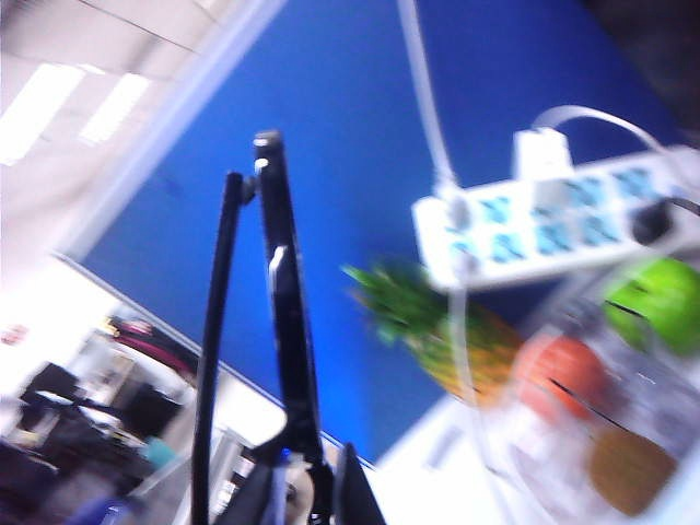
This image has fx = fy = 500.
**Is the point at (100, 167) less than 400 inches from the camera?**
yes

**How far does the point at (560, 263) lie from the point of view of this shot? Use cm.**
I'd say 46.6 centimetres.

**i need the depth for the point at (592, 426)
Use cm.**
Somewhere near 37.7 centimetres.

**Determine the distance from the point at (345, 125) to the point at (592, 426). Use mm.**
Roughly 348 millimetres in a straight line.

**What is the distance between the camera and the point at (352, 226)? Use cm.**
Approximately 54.0 centimetres.

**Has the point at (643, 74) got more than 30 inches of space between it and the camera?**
no

